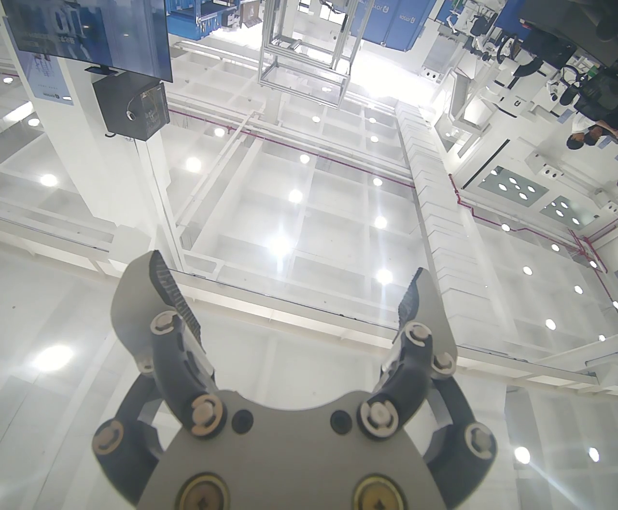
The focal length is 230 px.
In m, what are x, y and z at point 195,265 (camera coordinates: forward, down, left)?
(2.789, 0.102, 1.229)

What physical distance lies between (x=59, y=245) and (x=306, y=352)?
10.342 feet

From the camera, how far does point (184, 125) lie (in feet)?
14.060

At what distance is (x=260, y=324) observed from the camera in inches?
114.28

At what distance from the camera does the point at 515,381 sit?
9.503 ft

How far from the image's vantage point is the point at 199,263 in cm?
279.4

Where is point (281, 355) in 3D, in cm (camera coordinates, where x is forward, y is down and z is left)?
(292.2, 125.4, 19.5)

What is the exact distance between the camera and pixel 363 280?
344.2 centimetres

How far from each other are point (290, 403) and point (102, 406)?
198.9 cm

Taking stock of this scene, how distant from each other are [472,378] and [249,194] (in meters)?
4.173

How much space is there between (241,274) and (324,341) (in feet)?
4.450

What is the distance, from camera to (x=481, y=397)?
2774 mm

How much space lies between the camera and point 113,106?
1221 millimetres

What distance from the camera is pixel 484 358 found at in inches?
100.19

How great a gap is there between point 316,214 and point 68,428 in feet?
13.066

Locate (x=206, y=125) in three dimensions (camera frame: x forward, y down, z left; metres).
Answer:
(4.354, -2.522, 1.735)

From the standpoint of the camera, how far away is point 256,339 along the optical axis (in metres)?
2.937
